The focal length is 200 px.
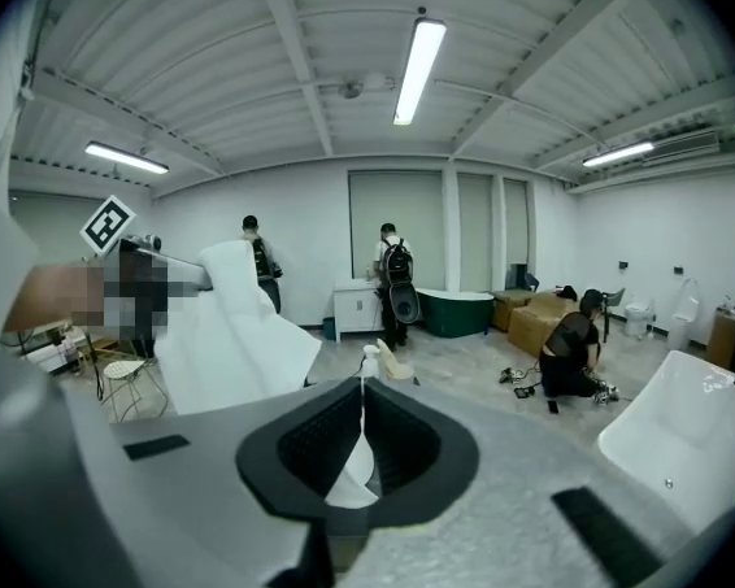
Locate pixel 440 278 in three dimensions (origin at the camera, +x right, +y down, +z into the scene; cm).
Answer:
(129.9, -26.7, 335.8)

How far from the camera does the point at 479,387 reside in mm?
1618

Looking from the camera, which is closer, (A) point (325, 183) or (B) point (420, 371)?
(B) point (420, 371)

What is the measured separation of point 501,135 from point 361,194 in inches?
94.88

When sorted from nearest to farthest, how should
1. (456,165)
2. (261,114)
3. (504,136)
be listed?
(261,114)
(504,136)
(456,165)

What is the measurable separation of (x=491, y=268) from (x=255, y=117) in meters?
4.361

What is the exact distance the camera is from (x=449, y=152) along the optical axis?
2581mm

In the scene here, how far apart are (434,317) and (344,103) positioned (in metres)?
2.993

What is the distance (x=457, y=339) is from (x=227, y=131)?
425.4 centimetres

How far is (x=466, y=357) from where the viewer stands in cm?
215.6

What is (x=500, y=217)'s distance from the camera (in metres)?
2.975

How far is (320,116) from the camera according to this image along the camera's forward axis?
162.0cm

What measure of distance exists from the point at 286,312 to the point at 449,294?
2.704 m

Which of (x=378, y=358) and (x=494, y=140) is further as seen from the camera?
(x=494, y=140)

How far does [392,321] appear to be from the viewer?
248.3cm

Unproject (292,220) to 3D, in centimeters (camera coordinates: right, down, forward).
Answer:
(-121.9, -120.5, 294.4)

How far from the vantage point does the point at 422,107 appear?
172.7 centimetres

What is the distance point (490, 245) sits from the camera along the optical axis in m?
3.248

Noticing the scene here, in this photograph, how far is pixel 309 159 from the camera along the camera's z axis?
259.5cm

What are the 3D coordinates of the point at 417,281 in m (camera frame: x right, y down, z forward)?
(0.865, -0.220, 3.337)

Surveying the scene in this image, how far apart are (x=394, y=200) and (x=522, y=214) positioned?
2.618m

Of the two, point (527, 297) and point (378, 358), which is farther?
point (527, 297)

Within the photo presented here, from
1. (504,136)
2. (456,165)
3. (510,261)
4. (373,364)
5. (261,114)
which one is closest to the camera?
(373,364)
